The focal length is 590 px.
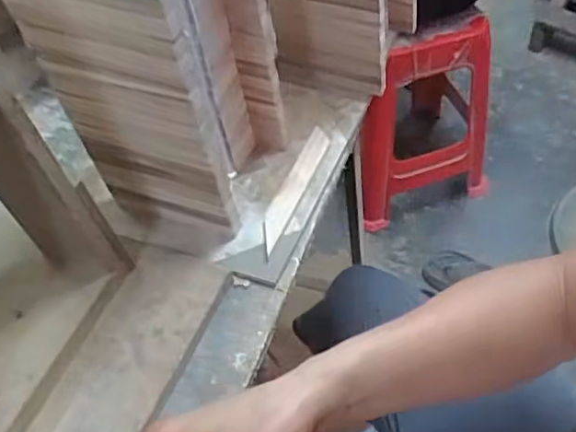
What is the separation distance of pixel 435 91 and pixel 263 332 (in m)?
1.126

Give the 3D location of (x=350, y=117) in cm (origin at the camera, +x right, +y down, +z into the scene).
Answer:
(8.6, -12.7, 78.8)

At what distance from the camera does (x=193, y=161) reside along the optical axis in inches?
24.07

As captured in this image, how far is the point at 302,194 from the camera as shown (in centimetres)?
71.8

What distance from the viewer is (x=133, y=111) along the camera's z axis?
59.1 centimetres

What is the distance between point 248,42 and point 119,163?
0.606 feet

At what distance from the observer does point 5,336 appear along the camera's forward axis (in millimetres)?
600

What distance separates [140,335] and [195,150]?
0.191 metres

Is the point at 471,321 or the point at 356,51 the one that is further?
the point at 356,51

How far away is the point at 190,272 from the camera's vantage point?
0.658 m

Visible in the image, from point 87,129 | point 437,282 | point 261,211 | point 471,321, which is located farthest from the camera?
point 437,282

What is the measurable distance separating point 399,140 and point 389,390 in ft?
4.449

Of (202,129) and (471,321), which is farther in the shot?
(202,129)

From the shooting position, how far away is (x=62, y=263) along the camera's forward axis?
2.122ft

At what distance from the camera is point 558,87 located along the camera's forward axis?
1.662 metres

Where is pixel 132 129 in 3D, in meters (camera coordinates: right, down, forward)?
(-0.139, -0.078, 0.609)

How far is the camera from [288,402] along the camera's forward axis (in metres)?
0.349

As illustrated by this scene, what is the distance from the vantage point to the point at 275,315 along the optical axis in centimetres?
63.7

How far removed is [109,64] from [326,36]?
0.317 m

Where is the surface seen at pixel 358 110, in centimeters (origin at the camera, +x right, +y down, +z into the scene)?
(9.8, -13.7, 79.7)

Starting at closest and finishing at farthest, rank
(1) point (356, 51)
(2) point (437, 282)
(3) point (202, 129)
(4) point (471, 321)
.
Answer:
(4) point (471, 321), (3) point (202, 129), (1) point (356, 51), (2) point (437, 282)

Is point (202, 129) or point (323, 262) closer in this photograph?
point (202, 129)

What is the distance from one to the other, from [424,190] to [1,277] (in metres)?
1.009
